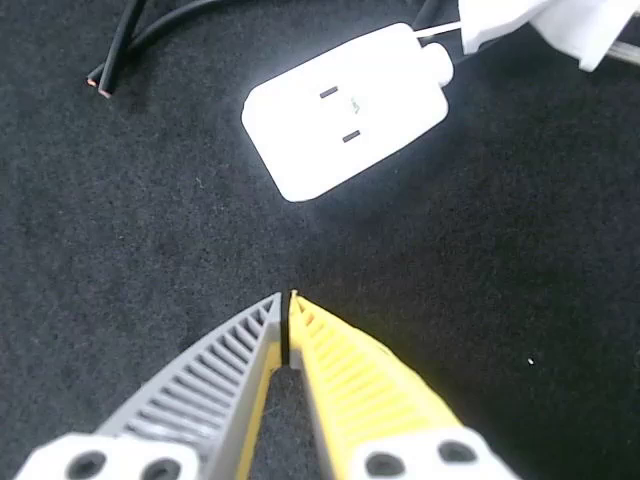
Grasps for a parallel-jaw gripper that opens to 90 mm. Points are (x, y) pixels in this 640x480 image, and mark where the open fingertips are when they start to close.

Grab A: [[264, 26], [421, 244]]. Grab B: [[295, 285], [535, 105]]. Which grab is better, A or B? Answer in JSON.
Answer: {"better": "A", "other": "slips"}

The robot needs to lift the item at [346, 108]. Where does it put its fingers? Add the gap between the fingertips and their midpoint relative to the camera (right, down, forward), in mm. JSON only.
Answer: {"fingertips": [[313, 48], [397, 209]], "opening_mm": 54, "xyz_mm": [13, -31, 131]}

